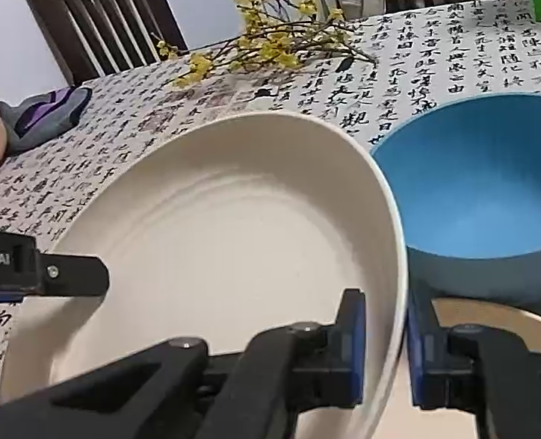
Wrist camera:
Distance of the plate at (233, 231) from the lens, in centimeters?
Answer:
21.3 centimeters
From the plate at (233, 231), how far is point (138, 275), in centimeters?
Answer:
4.8 centimeters
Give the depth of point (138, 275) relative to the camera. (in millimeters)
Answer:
228 millimeters
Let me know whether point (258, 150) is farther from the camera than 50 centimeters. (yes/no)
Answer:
no
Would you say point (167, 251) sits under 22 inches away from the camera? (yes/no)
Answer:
yes
